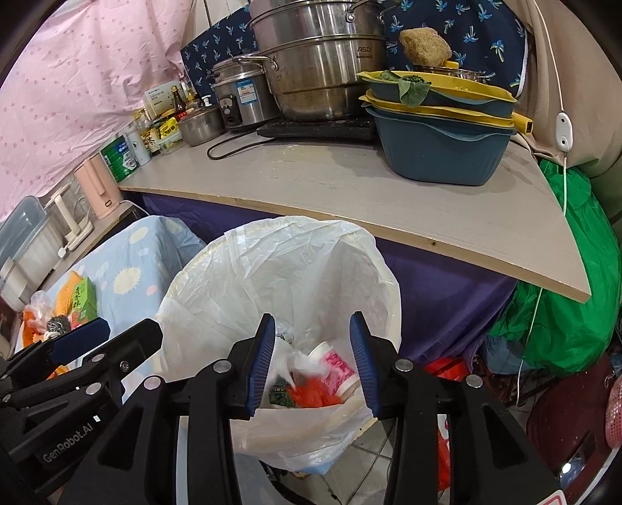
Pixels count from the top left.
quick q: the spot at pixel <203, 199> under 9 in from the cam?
no

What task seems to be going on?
The gripper seems to be putting trash into a lined bin.

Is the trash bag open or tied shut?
The trash bag is open at the top.

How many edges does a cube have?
Twelve edges

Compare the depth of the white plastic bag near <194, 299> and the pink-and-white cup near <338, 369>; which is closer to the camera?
white plastic bag

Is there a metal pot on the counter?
Yes, there is.

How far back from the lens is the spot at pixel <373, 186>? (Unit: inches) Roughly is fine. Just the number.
12

